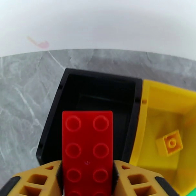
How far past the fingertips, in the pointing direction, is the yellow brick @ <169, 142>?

~6.3 centimetres

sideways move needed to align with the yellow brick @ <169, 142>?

12.5 centimetres to the right

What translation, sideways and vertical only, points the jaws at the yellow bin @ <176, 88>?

13.0 centimetres to the right and 2.2 centimetres up

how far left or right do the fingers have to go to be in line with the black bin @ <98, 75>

1.6 centimetres to the right

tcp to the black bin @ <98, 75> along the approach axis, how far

~13.2 centimetres

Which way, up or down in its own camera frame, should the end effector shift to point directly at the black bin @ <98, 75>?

up

